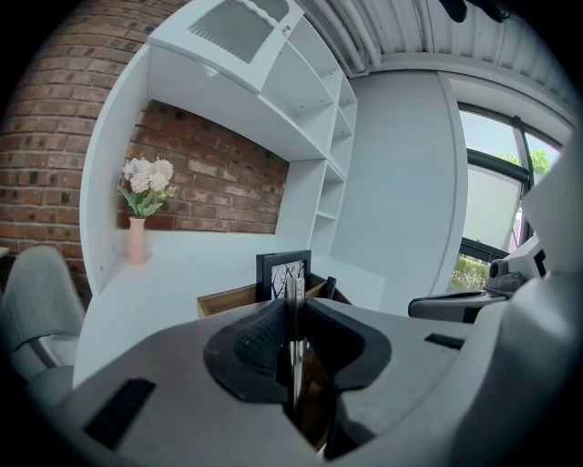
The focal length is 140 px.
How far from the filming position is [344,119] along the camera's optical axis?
63.9 cm

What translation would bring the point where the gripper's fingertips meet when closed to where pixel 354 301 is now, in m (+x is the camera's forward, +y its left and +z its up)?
(0.294, -0.196, -0.172)

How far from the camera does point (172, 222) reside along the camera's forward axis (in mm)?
436

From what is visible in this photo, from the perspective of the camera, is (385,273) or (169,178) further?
(385,273)

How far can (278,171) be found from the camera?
0.774 metres

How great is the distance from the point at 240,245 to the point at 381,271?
0.788 meters

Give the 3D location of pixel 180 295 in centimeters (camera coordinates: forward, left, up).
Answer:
(24.0, 24.8, -14.0)

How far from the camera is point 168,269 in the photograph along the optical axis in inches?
12.03

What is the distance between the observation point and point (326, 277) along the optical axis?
0.543 meters

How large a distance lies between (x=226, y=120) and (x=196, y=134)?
5.60 inches

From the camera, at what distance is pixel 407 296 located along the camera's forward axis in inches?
24.99

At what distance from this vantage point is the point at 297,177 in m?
0.684

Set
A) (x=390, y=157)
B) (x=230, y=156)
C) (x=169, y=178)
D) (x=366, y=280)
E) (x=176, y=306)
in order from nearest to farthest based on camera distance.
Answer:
1. (x=176, y=306)
2. (x=169, y=178)
3. (x=230, y=156)
4. (x=366, y=280)
5. (x=390, y=157)

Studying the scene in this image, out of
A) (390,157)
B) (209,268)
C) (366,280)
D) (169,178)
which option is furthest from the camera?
(390,157)

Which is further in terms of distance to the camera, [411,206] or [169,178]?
[411,206]

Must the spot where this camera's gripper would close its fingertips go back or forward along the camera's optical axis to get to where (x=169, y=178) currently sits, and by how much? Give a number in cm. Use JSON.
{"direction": "forward", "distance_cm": 17.5}

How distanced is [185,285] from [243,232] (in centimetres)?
45.1

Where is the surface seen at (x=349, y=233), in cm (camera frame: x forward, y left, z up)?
(81.6, -35.0, -0.6)

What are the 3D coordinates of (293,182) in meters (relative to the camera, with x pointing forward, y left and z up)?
(0.699, -0.005, 0.264)

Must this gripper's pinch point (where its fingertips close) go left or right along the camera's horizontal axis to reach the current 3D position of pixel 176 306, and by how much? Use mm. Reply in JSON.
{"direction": "left", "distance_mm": 241}

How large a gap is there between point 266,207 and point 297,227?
236mm

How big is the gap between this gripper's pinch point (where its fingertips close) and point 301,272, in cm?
12.4

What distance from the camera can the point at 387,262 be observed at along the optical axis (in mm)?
705

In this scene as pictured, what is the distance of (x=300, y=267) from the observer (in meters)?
0.230

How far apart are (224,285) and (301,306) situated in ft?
1.077

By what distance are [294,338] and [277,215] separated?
2.625 ft
